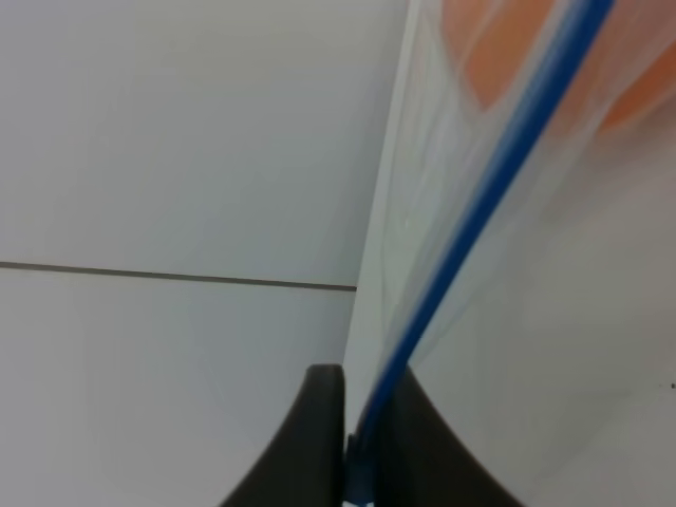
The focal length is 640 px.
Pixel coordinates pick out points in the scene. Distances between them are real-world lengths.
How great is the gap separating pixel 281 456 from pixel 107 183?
296mm

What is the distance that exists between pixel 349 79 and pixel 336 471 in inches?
11.16

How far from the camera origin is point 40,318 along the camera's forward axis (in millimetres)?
368

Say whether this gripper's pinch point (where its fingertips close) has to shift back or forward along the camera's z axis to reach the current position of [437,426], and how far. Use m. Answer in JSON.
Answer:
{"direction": "back", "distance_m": 0.029}

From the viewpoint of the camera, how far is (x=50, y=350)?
0.373 metres

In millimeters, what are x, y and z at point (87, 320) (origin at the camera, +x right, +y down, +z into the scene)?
(-147, 36, 371)

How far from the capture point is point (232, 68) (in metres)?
0.347

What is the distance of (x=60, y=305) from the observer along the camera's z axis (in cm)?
36.7

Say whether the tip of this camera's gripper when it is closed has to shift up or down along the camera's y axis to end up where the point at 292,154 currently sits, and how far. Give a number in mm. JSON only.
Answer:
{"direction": "up", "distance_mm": 86}

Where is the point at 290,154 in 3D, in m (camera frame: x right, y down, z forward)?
(-0.029, -0.056, 0.348)

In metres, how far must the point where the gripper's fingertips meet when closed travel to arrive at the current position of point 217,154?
0.250

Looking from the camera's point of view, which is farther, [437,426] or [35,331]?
[35,331]

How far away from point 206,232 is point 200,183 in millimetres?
27

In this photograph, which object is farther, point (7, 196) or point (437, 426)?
point (7, 196)

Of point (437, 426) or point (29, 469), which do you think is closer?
point (437, 426)

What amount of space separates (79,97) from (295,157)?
0.399 ft

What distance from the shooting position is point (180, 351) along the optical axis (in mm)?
380

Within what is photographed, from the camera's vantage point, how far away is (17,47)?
1.154 feet

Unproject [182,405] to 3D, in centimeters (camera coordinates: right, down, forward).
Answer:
(-9.7, 8.9, 38.8)

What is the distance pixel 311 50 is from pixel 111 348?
20.5 centimetres

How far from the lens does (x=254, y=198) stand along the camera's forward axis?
0.348m

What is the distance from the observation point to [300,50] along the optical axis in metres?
0.348

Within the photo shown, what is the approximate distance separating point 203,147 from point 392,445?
0.279m

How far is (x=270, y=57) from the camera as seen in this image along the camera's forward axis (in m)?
0.348

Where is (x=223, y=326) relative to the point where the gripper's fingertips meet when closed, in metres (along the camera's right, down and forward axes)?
(-0.074, 0.011, 0.254)
